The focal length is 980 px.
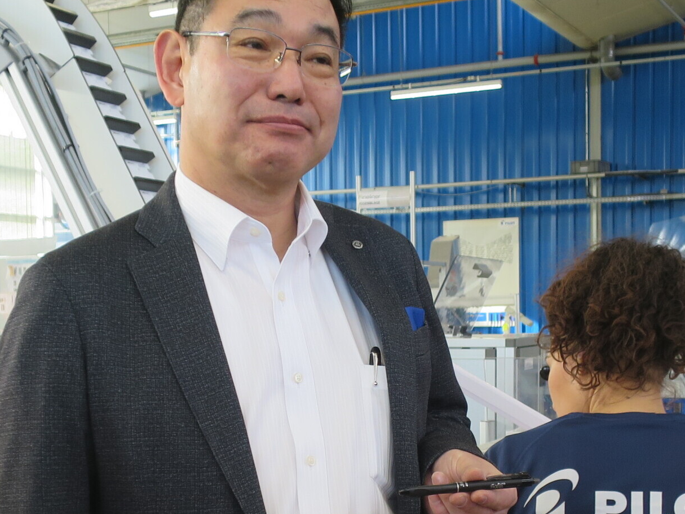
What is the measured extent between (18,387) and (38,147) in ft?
6.23

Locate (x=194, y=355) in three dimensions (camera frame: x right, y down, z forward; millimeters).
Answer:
(-151, 101, 998)

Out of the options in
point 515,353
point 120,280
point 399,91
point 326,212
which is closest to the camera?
point 120,280

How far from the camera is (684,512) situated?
1.43 metres

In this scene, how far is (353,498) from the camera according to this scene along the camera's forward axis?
1084 mm

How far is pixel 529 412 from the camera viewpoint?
231 centimetres

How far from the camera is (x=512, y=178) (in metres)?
13.3

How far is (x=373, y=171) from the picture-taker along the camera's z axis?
46.4 feet

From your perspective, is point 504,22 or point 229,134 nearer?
point 229,134

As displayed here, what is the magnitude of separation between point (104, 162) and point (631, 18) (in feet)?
34.4

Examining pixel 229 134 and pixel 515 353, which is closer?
pixel 229 134

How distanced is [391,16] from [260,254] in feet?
44.6

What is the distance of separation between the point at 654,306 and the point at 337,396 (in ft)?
2.39

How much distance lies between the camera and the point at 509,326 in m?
7.93

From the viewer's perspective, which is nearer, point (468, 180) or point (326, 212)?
point (326, 212)

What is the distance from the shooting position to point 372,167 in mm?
14164

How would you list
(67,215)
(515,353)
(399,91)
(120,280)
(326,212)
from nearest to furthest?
(120,280) < (326,212) < (67,215) < (515,353) < (399,91)

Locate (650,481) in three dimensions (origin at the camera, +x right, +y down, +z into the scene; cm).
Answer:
(46, 33, 145)

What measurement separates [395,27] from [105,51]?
1148 cm

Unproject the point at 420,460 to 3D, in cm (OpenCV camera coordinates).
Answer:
(10, 26, 123)

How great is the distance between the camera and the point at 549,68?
13.1 metres

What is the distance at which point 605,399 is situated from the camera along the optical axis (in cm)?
161

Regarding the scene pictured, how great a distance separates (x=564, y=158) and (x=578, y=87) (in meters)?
0.95
